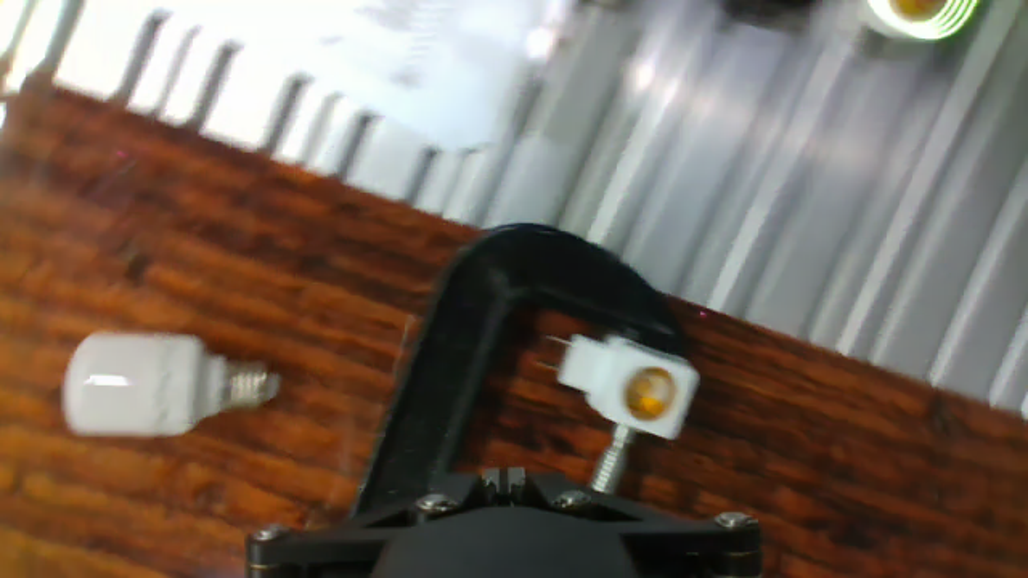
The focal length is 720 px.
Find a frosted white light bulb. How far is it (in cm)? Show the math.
Pixel: (148, 384)
Edge pixels: (171, 334), (171, 434)
Size in pixels = 434 - 334 = 100 px
True size ≈ 4.9 cm
Distance from the camera = focal length · true size / size in pixels = 720 · 4.9 / 100 = 35.3 cm
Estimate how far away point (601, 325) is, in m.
0.39
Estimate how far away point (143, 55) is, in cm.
38.2
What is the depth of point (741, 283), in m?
0.41
